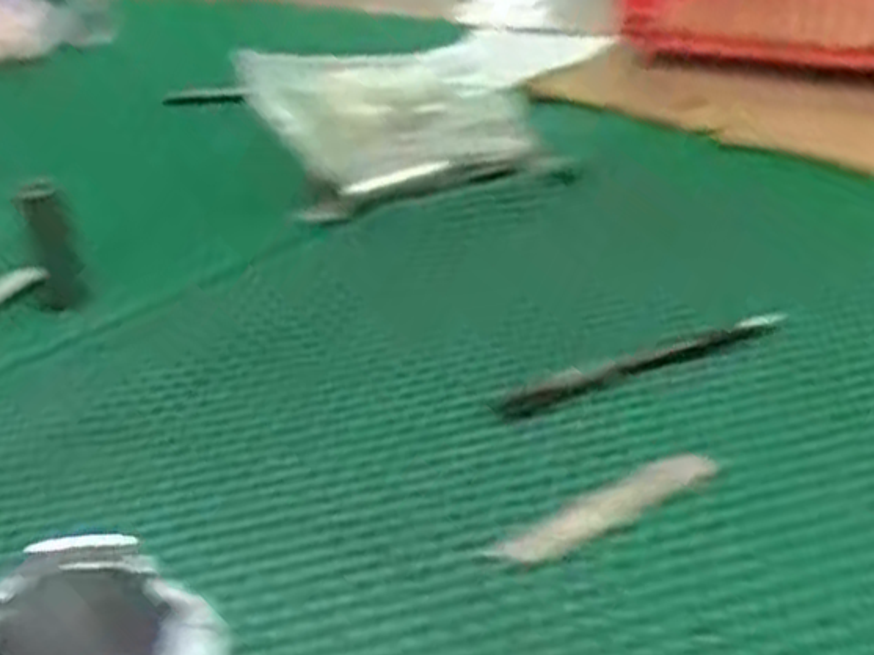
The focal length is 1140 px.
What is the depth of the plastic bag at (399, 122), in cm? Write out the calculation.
Opposite edges: (236, 74), (611, 43)
Physical span ≈ 27.4 cm
Span in the image = √((611 - 236)² + (74 - 43)²) = 376 px
Distance from the camera = focal length · physical span / span in the image = 1140 · 27.4 / 376 = 83.1 cm
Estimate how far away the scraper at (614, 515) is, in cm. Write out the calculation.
Opposite edges: (504, 561), (710, 458)
Physical span ≈ 9.4 cm
Span in the image = √((710 - 504)² + (561 - 458)²) = 230 px
Distance from the camera = focal length · physical span / span in the image = 1140 · 9.4 / 230 = 46.6 cm
